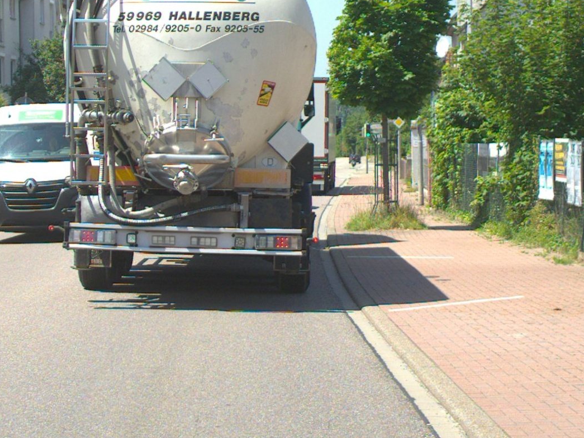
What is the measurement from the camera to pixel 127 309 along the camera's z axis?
18.6 metres

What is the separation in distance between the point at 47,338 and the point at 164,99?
10.7ft

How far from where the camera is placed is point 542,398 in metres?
11.9

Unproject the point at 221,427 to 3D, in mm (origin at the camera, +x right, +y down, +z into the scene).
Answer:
(-398, 1170, 10819)

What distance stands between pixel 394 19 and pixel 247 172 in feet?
55.9

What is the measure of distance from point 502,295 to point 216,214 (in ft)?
12.0

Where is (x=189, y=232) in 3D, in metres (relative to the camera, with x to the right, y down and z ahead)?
(-0.96, 0.13, 17.93)

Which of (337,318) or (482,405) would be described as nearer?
(482,405)

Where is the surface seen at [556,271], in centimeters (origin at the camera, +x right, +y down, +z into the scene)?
(326, 64, 2383)

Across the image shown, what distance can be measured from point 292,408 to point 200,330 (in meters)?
5.10

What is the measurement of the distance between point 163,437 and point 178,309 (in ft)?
27.6

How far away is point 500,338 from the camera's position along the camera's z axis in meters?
15.6

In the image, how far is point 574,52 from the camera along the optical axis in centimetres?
3004

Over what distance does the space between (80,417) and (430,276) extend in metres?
12.9

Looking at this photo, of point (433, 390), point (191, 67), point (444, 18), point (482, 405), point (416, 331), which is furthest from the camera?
point (444, 18)

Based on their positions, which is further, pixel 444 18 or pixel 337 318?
pixel 444 18

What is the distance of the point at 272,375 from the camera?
13.3 meters

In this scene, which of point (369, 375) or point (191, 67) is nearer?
point (369, 375)

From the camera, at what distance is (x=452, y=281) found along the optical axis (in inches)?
887

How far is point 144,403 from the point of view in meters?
11.8

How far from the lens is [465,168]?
1615 inches

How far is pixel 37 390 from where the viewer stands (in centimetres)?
1226

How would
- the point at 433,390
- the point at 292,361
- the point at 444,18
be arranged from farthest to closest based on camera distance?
the point at 444,18 > the point at 292,361 > the point at 433,390
